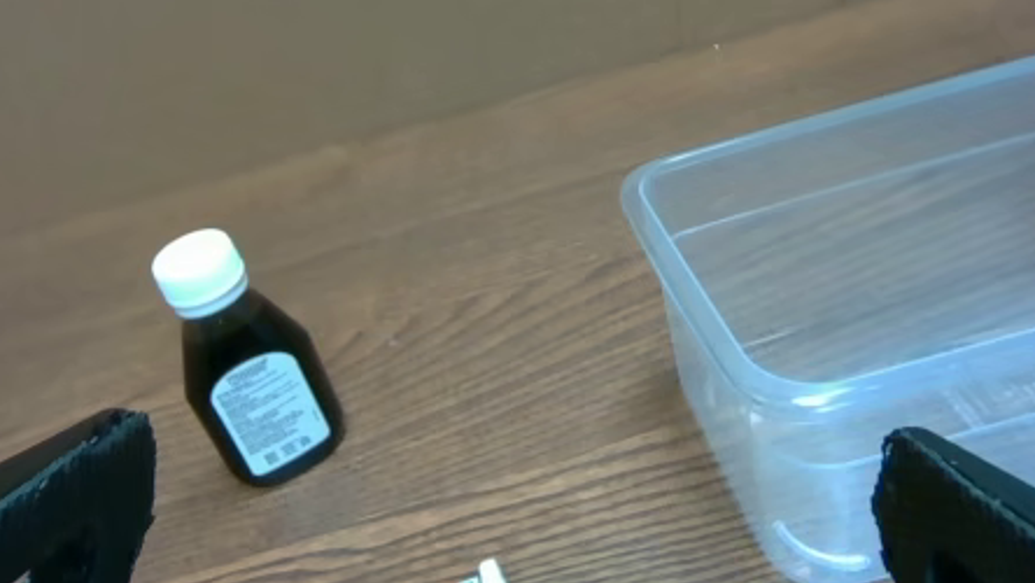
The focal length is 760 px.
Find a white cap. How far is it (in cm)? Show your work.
Location: (196, 264)
Edge pixels: (161, 293), (238, 255)
Size in the image = sqrt((238 - 161)^2 + (293 - 255)^2) = 86 px
Real size ≈ 3.0 cm
Depth = focal length * real size / size in the image = 760 * 3.0 / 86 = 26.5 cm
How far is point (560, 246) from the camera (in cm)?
42.5
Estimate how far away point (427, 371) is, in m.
0.361
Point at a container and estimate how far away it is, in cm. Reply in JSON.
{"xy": [954, 257], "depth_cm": 34.7}
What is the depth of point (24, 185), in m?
0.585
